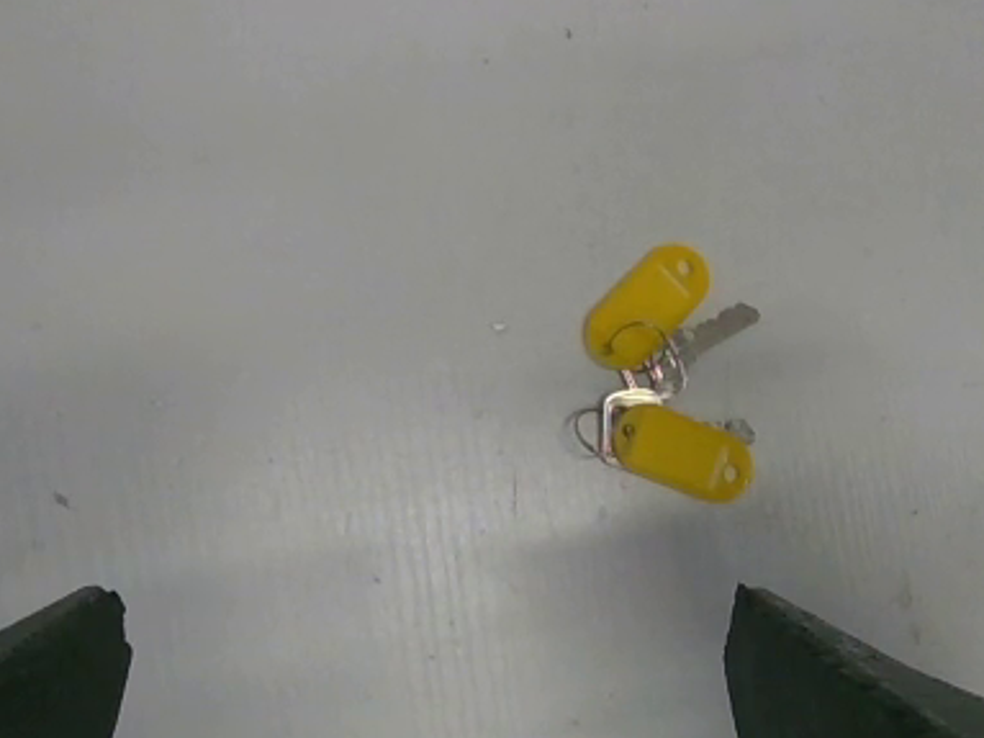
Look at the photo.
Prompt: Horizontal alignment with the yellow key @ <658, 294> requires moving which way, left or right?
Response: To grasp the yellow key @ <658, 294>, the jaws have to slide right.

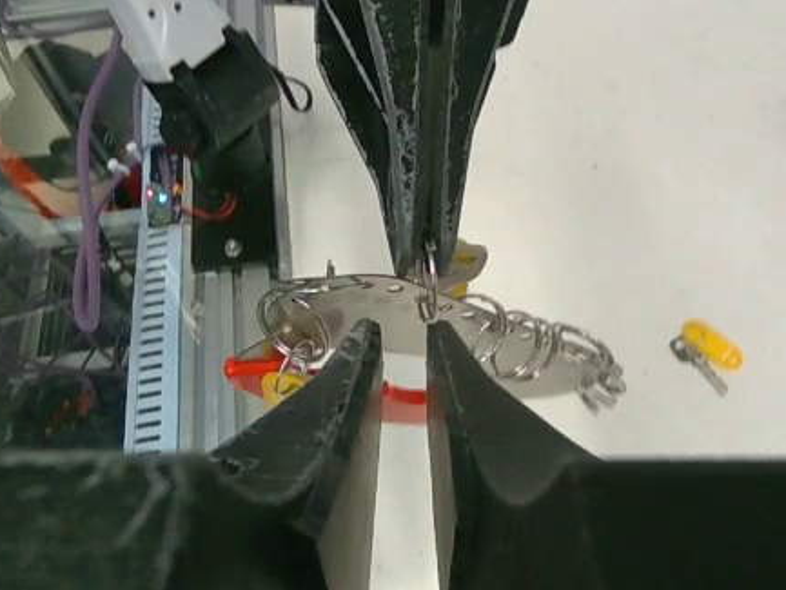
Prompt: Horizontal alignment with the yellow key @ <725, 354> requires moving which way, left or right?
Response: To grasp the yellow key @ <725, 354>, the jaws have to slide right.

